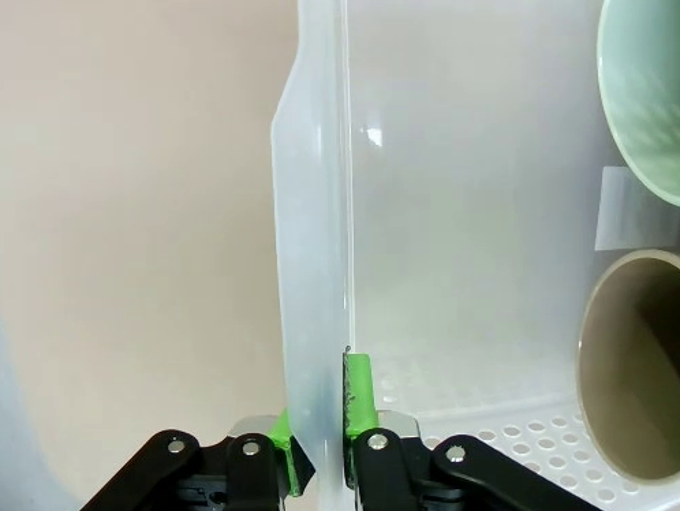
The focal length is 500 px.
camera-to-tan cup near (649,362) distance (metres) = 0.192
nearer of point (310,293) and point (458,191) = point (310,293)
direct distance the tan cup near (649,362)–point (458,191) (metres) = 0.127
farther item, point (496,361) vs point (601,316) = point (496,361)
